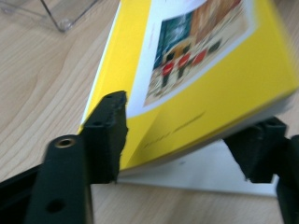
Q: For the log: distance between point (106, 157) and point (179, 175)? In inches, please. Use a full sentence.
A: The estimated distance from point (179, 175) to point (106, 157) is 3 inches.
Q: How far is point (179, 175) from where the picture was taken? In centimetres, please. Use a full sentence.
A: Point (179, 175) appears at a camera distance of 15 centimetres.
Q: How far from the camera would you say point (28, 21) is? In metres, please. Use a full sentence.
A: Looking through the camera, point (28, 21) is about 0.26 metres away.
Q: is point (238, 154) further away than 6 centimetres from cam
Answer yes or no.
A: yes
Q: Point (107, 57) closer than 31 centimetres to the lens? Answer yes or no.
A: yes
